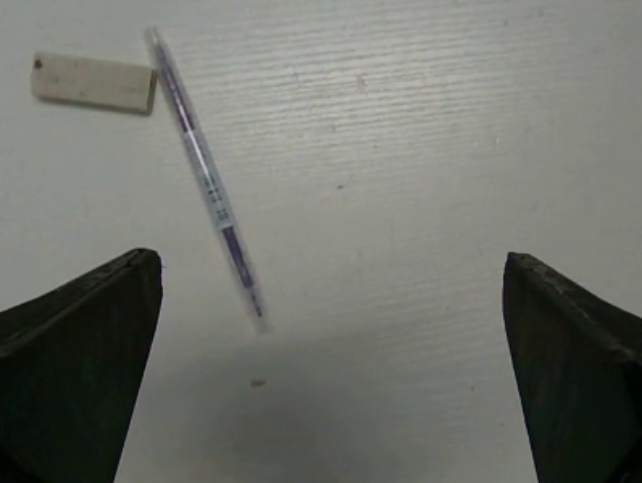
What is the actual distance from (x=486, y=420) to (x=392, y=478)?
0.176 feet

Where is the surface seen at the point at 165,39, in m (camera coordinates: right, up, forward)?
(-0.074, 0.097, 0.301)

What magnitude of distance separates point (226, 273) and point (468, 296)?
0.12 metres

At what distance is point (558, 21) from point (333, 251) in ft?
0.53

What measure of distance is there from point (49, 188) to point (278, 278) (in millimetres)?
116

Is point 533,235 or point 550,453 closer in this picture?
point 550,453

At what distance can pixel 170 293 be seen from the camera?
1.006 feet

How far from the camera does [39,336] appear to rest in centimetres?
9.6

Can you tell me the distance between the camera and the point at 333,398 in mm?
311

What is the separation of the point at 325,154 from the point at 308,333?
87 millimetres

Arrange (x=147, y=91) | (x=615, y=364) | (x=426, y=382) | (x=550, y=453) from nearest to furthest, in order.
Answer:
(x=615, y=364), (x=550, y=453), (x=147, y=91), (x=426, y=382)

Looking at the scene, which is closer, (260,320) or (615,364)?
(615,364)

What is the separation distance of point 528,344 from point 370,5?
22.4 cm

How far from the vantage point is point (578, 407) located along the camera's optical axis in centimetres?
10.0

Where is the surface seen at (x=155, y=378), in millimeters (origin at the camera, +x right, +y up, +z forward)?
(-78, -64, 308)

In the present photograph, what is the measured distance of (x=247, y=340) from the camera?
12.15 inches

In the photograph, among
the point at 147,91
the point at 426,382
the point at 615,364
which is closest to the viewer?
the point at 615,364

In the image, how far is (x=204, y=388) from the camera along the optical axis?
0.31 m

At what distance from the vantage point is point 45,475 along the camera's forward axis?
0.329 ft

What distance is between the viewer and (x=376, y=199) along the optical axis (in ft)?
1.01

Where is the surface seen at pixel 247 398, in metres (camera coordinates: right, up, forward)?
(-0.035, -0.074, 0.310)

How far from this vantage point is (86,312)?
112 mm
